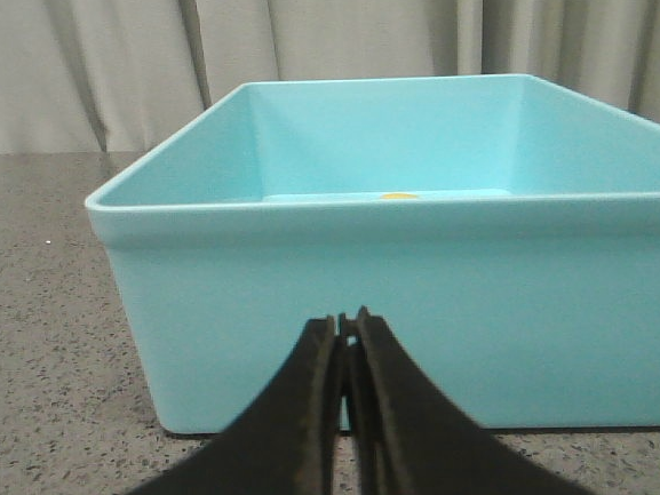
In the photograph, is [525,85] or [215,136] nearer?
[215,136]

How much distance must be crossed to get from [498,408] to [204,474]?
177mm

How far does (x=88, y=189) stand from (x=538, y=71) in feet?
1.686

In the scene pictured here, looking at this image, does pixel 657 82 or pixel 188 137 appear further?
pixel 657 82

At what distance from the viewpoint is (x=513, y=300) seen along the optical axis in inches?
7.67

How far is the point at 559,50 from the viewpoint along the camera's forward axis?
0.659 metres

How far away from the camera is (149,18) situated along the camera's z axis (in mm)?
624

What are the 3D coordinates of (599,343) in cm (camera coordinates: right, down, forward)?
(9.7, 3.4, 20.2)

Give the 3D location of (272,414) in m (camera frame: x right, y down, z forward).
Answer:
(-0.008, 0.023, 0.080)

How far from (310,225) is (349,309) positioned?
0.115 ft

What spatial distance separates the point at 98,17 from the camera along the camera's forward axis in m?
0.639

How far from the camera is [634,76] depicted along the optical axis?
2.134 feet

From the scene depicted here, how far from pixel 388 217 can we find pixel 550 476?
0.124m

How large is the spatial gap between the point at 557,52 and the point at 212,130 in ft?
1.610

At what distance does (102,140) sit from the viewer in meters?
0.707

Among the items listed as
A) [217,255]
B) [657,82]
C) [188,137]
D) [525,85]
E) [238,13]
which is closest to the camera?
[217,255]

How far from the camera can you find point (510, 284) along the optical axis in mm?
192

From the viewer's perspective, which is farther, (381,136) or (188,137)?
(381,136)

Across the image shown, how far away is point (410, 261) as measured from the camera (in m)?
0.189

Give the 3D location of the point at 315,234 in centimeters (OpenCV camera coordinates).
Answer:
(-0.5, -0.4, 18.6)

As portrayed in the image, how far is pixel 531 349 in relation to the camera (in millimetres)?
204

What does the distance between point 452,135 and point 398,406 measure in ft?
1.382

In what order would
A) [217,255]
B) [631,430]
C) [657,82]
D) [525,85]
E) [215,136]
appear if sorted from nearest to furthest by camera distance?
1. [217,255]
2. [631,430]
3. [215,136]
4. [525,85]
5. [657,82]
